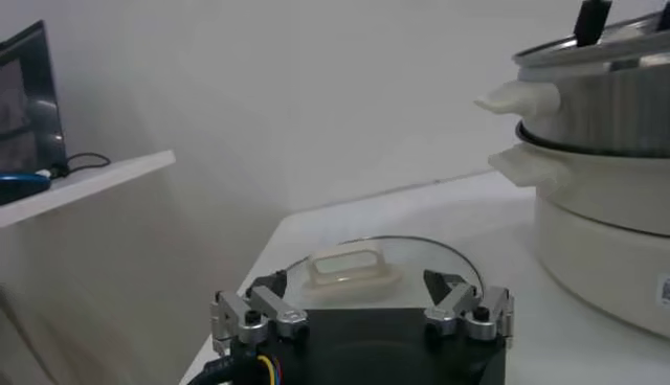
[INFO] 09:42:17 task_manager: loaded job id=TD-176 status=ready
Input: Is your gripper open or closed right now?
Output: My gripper is open, with a wide gap between its two jaws.
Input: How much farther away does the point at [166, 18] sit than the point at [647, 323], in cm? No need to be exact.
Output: 39 centimeters.
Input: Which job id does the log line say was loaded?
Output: The log line says job TD-176 was loaded.
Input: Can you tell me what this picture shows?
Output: A gripper faces a clear lid with a pale handle on a white surface, with a stacked cooking pot on the right and a shelf holding a dark screen on the left.
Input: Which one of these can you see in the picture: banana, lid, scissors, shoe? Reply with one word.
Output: Lid
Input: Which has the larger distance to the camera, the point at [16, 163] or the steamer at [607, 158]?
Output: The point at [16, 163].
